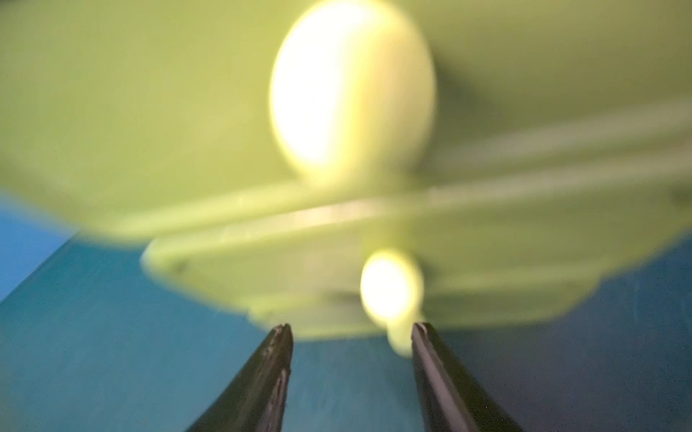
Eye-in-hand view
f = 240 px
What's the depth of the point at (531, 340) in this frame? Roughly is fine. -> 16 centimeters
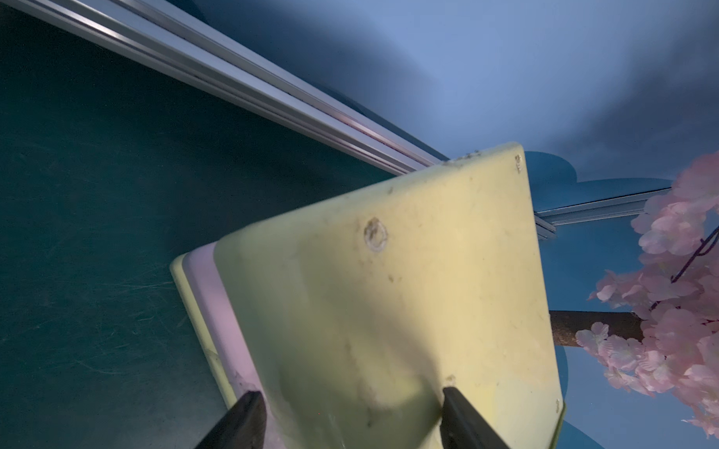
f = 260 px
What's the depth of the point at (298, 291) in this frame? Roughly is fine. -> 7 centimeters
